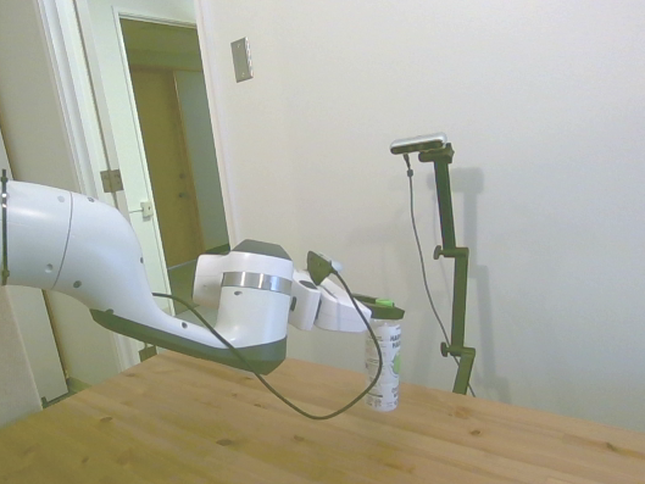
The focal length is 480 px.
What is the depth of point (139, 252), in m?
0.52
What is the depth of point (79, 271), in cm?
48.8
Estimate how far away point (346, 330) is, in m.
0.70
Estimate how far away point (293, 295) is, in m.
0.72
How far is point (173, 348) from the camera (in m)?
0.57
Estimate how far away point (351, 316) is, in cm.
69.2
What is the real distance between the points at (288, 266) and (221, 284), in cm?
9.5
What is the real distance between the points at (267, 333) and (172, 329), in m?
0.12
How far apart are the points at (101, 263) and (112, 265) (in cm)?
1.1
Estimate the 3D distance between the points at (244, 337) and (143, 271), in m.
0.16
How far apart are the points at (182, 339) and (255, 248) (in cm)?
15.6
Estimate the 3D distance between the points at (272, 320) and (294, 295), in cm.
10.5
